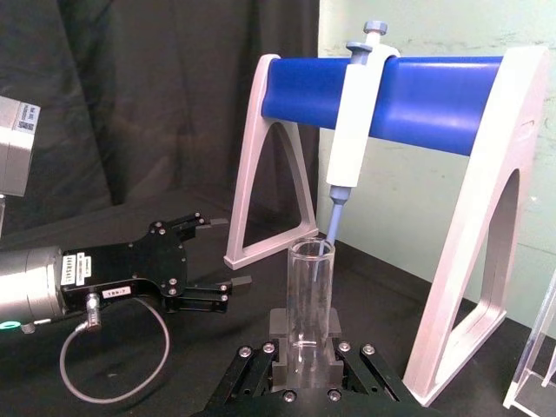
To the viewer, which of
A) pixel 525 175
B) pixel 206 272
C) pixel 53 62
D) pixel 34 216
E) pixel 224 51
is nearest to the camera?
pixel 525 175

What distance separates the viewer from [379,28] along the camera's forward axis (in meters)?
0.272

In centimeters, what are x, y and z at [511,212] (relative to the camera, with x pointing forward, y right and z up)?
(28.5, 19.6, -0.3)

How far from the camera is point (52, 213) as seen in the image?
624 mm

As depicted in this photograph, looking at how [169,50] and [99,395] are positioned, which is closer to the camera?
[99,395]

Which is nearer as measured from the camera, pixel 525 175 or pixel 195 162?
pixel 525 175

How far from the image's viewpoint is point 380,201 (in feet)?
2.736

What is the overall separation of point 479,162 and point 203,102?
606 mm

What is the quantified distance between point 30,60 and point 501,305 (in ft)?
2.372

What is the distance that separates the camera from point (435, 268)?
0.774m

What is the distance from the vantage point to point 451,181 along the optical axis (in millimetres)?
686

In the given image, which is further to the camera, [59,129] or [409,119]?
[59,129]

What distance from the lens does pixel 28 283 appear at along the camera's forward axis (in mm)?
246

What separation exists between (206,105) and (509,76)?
0.610m

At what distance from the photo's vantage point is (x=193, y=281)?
455 mm

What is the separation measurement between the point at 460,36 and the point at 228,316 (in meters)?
0.601

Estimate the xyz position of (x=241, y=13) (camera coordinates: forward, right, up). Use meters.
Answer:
(0.688, -0.072, 0.397)

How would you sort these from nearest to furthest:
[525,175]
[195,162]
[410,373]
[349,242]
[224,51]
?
[525,175]
[410,373]
[224,51]
[195,162]
[349,242]

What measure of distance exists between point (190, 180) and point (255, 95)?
40.7 cm

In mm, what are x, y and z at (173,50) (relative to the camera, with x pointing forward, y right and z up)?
(654, -201, 305)

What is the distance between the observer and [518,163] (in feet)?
0.806

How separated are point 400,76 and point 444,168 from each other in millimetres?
472

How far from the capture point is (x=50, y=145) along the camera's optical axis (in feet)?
1.911
